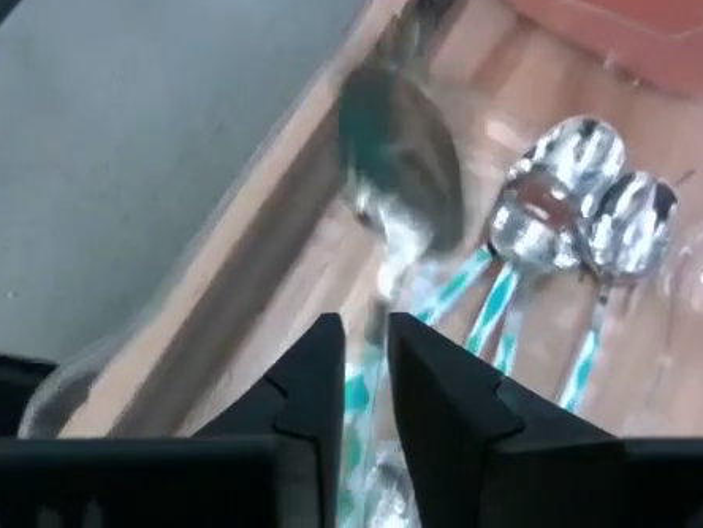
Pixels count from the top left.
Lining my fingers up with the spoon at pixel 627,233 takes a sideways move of 12.5 centimetres to the right.
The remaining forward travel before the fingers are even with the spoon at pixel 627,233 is 11.6 centimetres.
